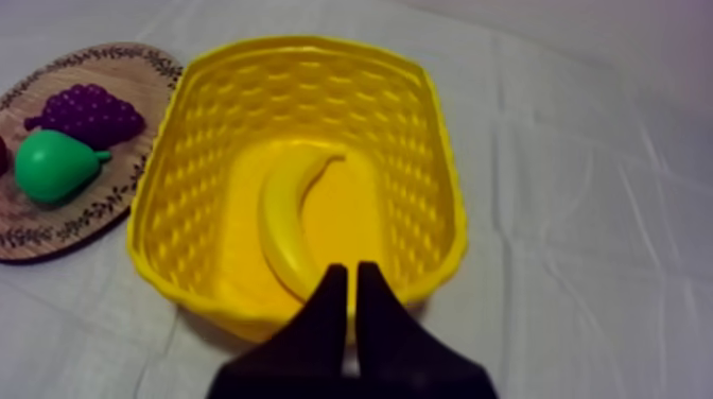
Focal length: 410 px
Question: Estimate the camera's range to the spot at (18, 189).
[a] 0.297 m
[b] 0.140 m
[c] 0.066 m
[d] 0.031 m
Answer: [a]

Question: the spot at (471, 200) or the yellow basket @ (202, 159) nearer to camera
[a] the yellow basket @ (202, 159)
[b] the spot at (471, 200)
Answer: [a]

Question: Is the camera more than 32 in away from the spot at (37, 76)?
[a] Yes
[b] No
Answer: [b]

